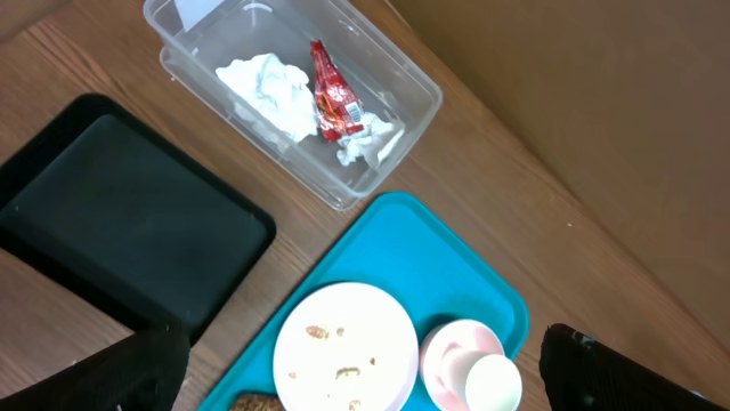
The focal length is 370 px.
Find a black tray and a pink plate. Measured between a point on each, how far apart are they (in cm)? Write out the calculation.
Black tray: at (126, 222), depth ≈ 43.3 cm
Pink plate: at (464, 335), depth ≈ 49.0 cm
Difference in the image plane ≈ 44.0 cm
Depth difference = 49.0 - 43.3 = 5.7 cm
Total distance = √(difference in the image plane² + depth difference²) = √(44.0² + 5.7²) = 44.4 cm
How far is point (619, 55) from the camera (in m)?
0.407
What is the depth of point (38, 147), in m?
0.415
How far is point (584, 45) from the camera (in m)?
0.424
